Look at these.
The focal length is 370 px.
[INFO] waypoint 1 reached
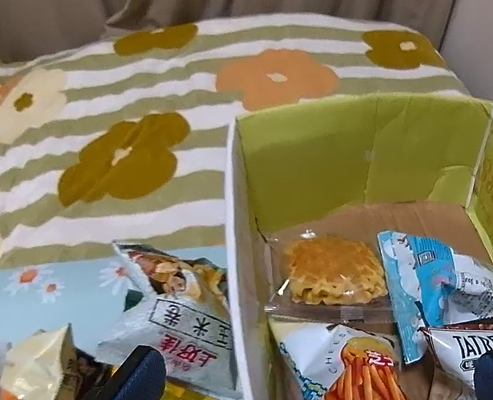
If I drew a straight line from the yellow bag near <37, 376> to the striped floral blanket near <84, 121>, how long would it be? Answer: 0.736m or so.
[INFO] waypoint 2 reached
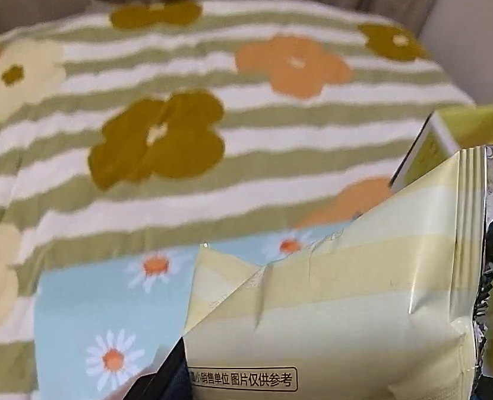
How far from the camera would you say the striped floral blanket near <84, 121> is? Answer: Its depth is about 0.690m.
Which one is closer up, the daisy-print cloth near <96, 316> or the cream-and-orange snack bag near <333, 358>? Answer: The cream-and-orange snack bag is closer.
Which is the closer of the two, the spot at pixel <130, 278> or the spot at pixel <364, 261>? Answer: Pretty sure it's the spot at pixel <364, 261>.
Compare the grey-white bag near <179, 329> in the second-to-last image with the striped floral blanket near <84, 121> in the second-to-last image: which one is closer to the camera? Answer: Going with the grey-white bag.
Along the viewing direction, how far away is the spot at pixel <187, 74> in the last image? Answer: Its depth is about 0.805m.
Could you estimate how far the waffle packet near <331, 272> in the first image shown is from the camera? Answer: It's about 0.267m away.
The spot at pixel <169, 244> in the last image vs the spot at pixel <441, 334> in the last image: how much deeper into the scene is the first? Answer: Around 0.466m deeper.
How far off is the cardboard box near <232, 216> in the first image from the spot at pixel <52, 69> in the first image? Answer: Looks like 1.048m.
